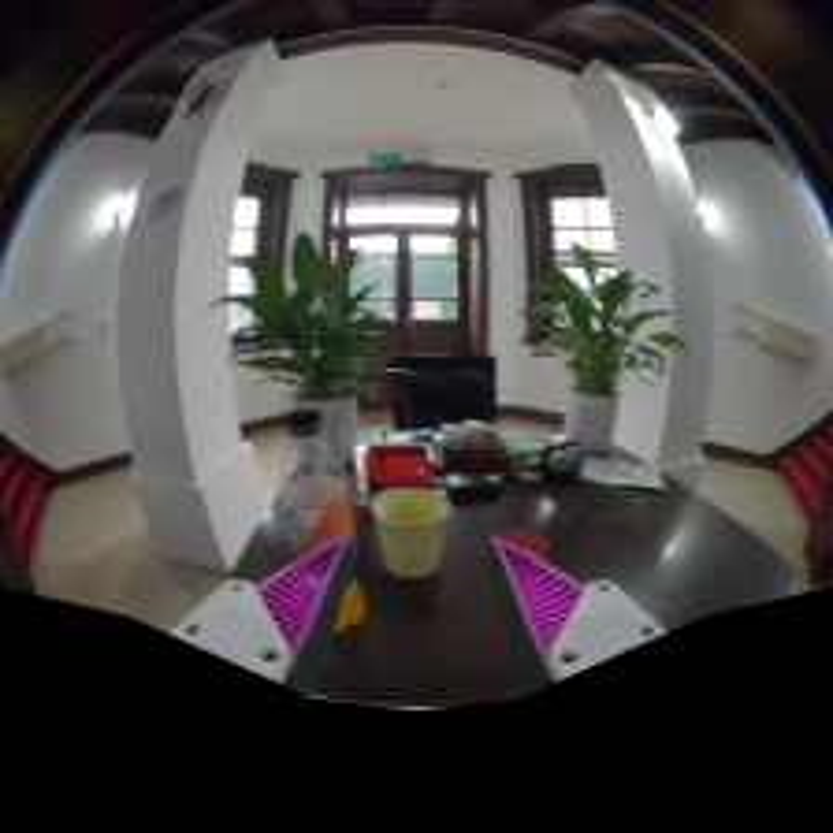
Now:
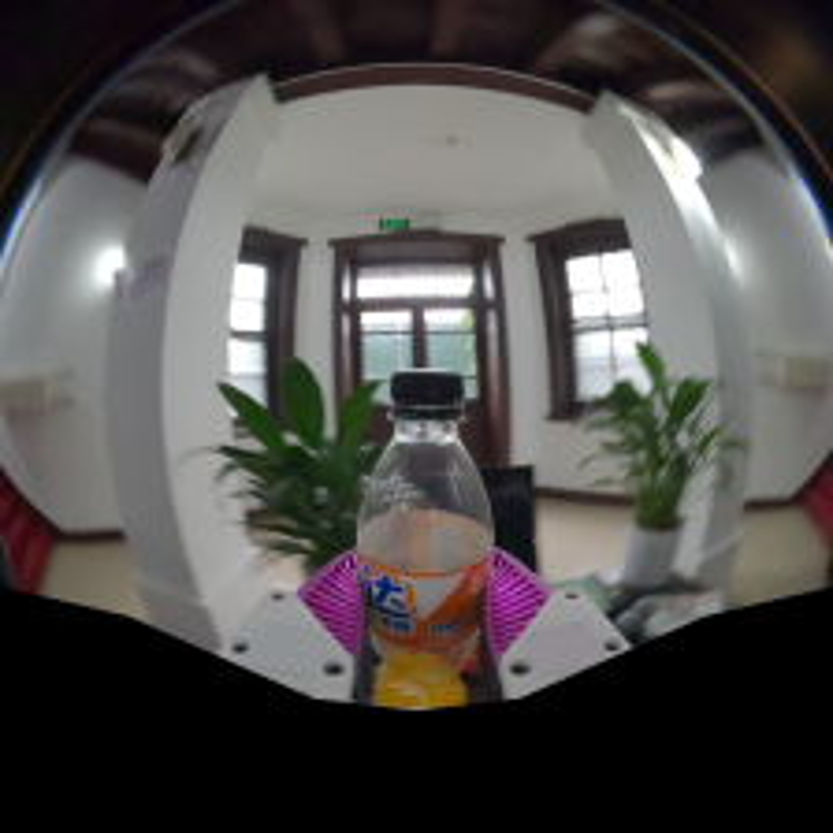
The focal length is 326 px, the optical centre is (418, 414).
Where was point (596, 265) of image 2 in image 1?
[581, 206]
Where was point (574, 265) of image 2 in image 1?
[559, 204]
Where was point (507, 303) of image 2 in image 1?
[491, 233]
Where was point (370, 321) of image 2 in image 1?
[357, 246]
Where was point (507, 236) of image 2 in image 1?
[494, 172]
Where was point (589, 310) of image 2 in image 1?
[570, 245]
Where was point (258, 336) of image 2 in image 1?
[251, 261]
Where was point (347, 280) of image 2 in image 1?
[337, 209]
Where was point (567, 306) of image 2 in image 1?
[549, 240]
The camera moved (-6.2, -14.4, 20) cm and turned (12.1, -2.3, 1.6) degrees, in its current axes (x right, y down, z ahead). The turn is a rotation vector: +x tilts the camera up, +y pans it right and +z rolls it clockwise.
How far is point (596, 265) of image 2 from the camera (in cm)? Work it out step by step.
In image 1: (581, 206)
Lens distortion: too large to triangulate
Estimated depth ≈ 276.7 cm
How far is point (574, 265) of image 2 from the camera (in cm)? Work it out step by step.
In image 1: (559, 204)
Lens distortion: too large to triangulate
Estimated depth ≈ 296.9 cm
